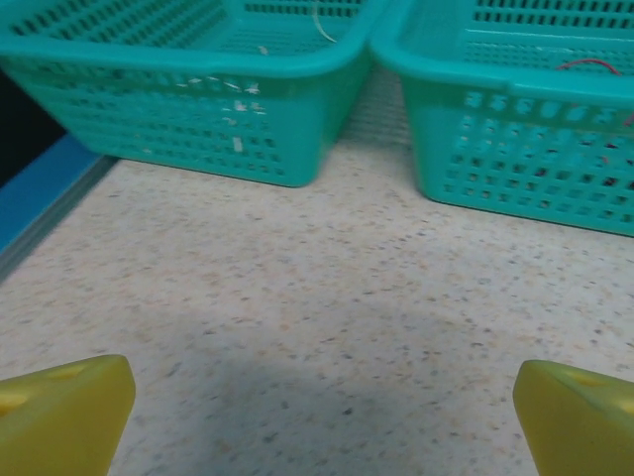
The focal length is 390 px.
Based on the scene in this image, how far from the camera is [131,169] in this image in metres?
0.299

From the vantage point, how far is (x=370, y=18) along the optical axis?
196mm

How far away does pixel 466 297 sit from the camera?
0.671 feet

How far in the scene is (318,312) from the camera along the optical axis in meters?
0.204

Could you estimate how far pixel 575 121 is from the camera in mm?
160

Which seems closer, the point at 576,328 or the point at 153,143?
the point at 576,328

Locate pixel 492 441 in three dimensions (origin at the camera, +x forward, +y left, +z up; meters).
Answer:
(0.158, -0.073, -0.084)

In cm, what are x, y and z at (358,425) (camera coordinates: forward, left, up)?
(16.5, -1.8, -8.1)

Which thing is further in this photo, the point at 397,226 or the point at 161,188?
the point at 161,188

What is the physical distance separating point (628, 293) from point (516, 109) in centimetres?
12.0

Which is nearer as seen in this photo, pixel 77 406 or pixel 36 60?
pixel 77 406

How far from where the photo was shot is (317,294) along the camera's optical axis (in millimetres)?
211

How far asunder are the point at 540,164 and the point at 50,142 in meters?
0.383

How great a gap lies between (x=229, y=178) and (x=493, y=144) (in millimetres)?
178

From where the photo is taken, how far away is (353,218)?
0.248 metres

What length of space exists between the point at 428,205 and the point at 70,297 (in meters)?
0.223

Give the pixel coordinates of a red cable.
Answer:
(596,60)

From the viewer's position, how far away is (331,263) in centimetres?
22.5
